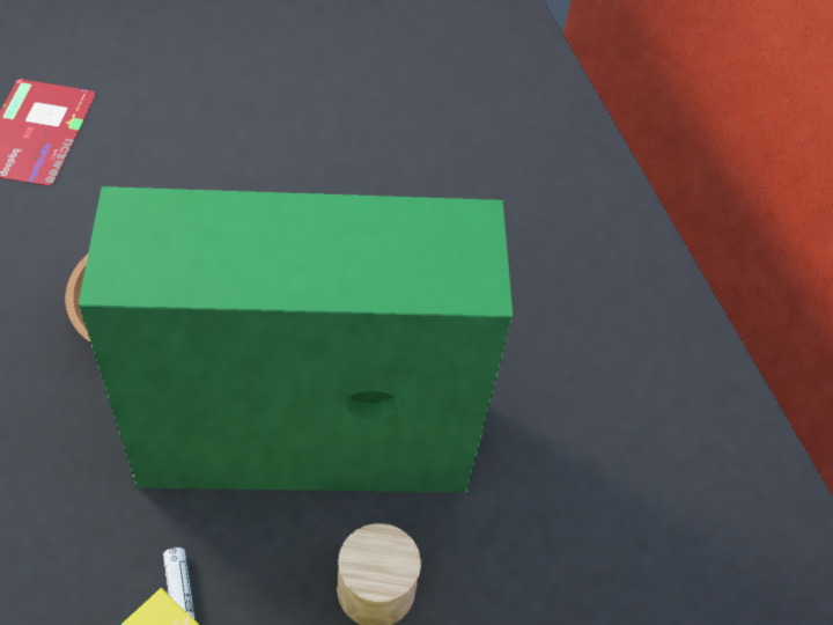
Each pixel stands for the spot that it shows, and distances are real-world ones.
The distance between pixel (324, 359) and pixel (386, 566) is 11.2 centimeters.
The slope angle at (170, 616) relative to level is 0 deg.
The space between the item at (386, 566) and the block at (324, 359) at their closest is 3.4 centimeters.
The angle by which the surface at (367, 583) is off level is 0 deg.
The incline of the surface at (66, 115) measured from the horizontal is 0 deg.
